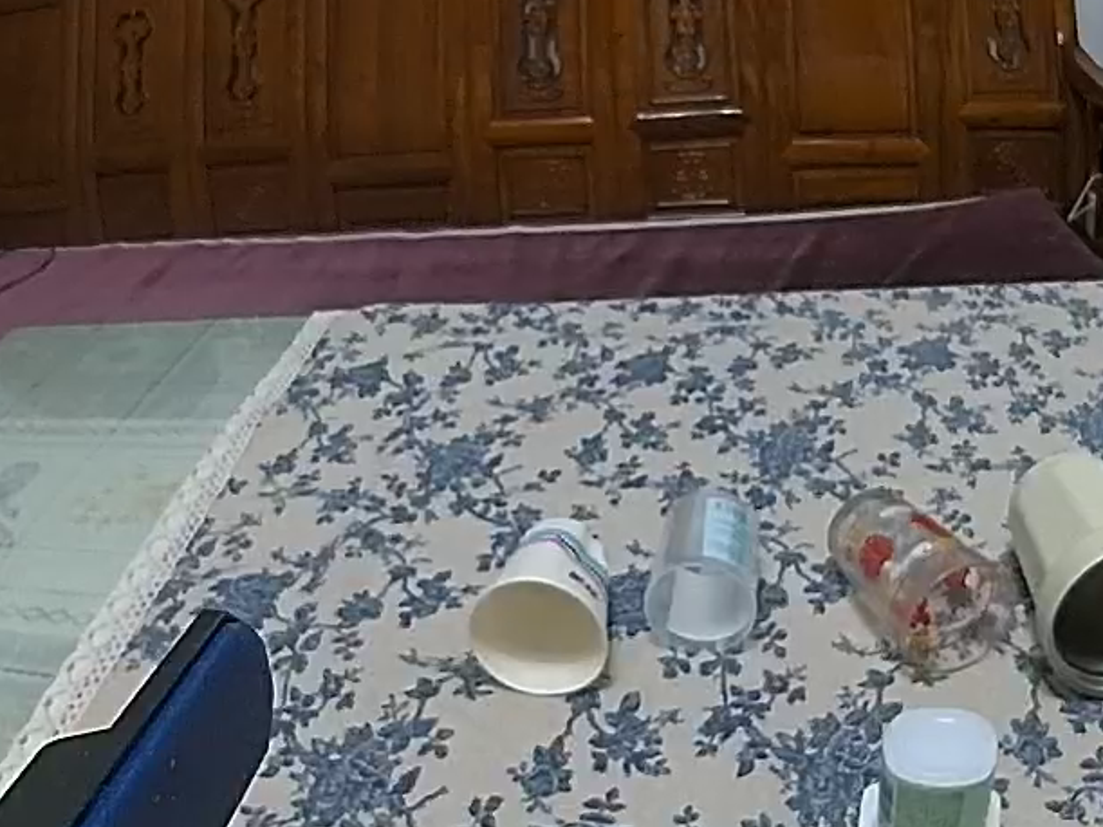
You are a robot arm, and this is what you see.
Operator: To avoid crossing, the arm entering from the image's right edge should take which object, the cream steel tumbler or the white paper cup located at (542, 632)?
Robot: the cream steel tumbler
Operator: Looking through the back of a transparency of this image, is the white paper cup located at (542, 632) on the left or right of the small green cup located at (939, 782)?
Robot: right
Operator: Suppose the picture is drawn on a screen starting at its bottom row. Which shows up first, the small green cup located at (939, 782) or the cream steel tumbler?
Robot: the small green cup
